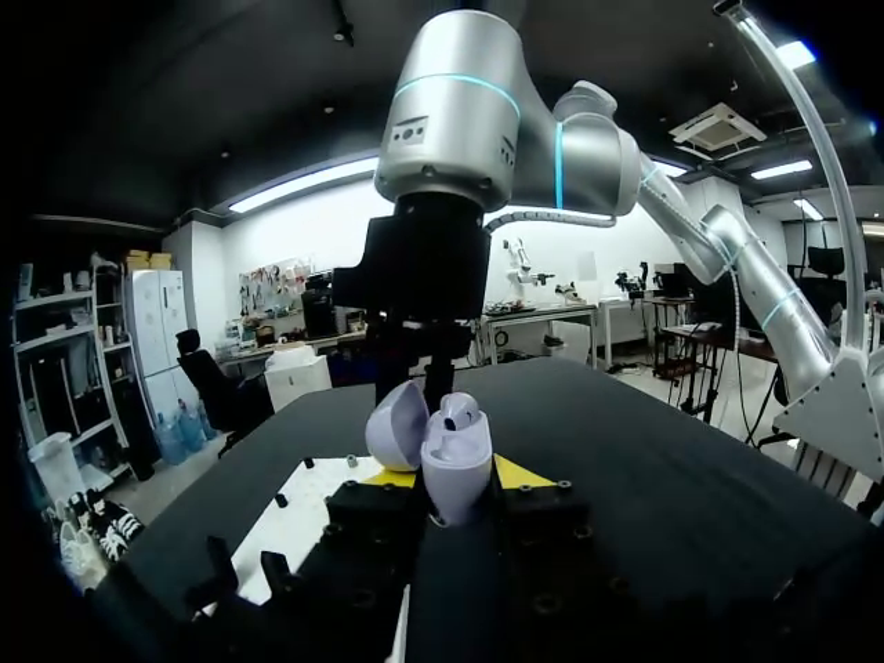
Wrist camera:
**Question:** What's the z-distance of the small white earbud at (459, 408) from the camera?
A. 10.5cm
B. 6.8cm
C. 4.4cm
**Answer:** A. 10.5cm

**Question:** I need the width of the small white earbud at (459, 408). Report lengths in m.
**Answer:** 0.014m

